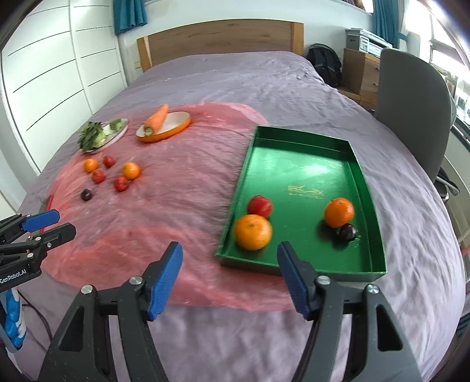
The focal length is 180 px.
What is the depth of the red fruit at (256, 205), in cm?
24.5
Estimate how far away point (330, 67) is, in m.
1.080
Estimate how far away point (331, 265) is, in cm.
19.5
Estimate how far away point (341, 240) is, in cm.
21.3
